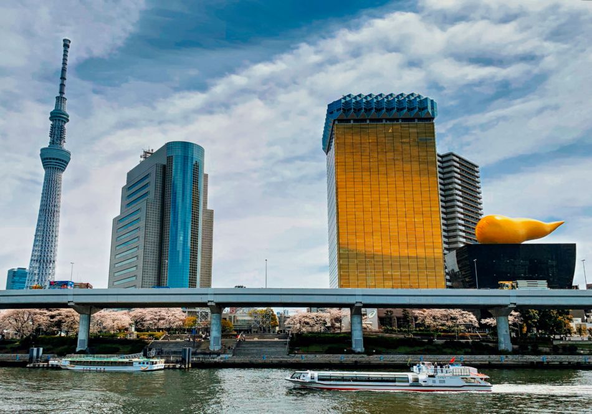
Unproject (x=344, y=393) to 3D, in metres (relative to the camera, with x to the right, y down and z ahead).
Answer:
(4.97, 19.14, 51.97)

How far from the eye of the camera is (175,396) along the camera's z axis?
4759cm

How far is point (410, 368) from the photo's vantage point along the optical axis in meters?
67.8

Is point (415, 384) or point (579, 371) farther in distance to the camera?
point (579, 371)

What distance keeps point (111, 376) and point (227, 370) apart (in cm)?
1520

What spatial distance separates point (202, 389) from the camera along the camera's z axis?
51875 millimetres

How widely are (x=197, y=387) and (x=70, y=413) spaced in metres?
15.4

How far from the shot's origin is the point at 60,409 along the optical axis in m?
41.5

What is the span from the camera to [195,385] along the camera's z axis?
54.9m

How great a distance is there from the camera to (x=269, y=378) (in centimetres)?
6038

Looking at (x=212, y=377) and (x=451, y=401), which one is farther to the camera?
(x=212, y=377)

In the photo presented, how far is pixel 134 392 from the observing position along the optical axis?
5000cm

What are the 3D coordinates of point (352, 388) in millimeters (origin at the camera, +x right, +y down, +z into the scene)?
(5974, 19244, 53500)

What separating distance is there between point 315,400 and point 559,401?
21.8m

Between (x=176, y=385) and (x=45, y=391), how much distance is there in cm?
1268

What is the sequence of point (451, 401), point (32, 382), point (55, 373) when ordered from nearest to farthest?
1. point (451, 401)
2. point (32, 382)
3. point (55, 373)

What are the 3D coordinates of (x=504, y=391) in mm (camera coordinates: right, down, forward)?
(21205, 18733, 51375)

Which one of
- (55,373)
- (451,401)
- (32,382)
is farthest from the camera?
(55,373)

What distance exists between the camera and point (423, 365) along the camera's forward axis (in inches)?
2371

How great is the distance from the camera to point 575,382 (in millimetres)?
56094

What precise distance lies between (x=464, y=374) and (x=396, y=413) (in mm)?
17747

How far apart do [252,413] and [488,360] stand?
4701 cm

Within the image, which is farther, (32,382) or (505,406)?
(32,382)
